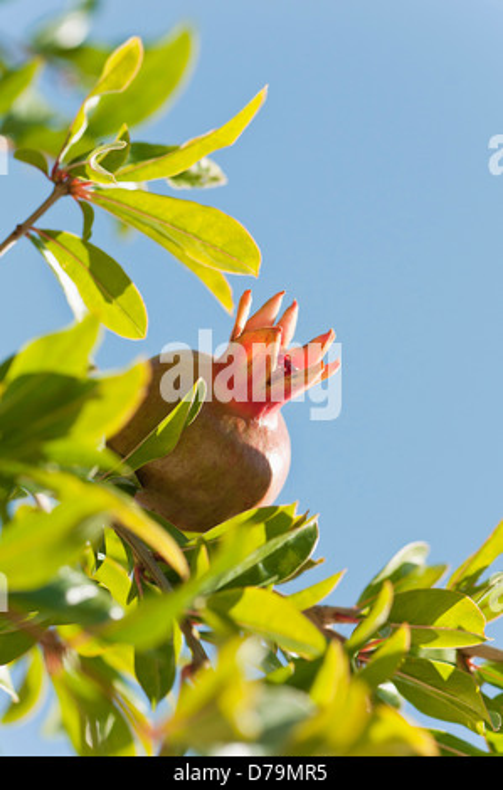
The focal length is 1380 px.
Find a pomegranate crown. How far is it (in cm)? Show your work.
Pixel: (270, 358)
Endpoints: (232, 405), (296, 303)
Size in pixels = √((296 - 232)² + (405 - 303)²) = 120 px
Real size ≈ 4.9 cm
Depth = focal length · real size / size in pixels = 1380 · 4.9 / 120 = 56.4 cm
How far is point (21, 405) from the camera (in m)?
0.383
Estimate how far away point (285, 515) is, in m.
0.491
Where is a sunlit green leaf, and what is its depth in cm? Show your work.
Pixel: (185, 229)
Endpoints: (95, 190), (259, 261)
Size in pixels = √((259 - 95)² + (261 - 190)²) = 179 px
Real size ≈ 7.1 cm
Depth = focal length · real size / size in pixels = 1380 · 7.1 / 179 = 54.7 cm
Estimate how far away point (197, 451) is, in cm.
53.2
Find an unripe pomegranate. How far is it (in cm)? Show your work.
Pixel: (227, 419)
Endpoints: (165, 516), (296, 305)
Size in pixels = √((296 - 165)² + (516 - 305)²) = 248 px
Real size ≈ 9.8 cm
Depth = focal length · real size / size in pixels = 1380 · 9.8 / 248 = 54.5 cm
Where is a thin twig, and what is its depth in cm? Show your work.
Pixel: (165, 587)
Endpoints: (123, 526), (207, 664)
Size in pixels = √((207 - 123)² + (664 - 526)²) = 162 px
Real size ≈ 5.2 cm
Depth = focal length · real size / size in pixels = 1380 · 5.2 / 162 = 44.3 cm
